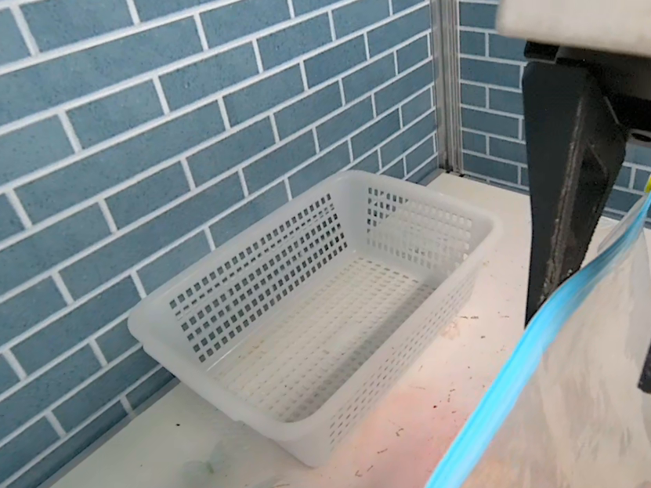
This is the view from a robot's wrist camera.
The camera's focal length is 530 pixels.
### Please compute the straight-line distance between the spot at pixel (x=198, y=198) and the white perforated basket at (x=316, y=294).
About 188 mm

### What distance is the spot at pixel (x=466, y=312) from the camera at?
About 626 mm

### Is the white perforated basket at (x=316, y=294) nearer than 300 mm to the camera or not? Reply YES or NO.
NO

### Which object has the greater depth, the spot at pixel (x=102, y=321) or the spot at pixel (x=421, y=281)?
The spot at pixel (x=421, y=281)

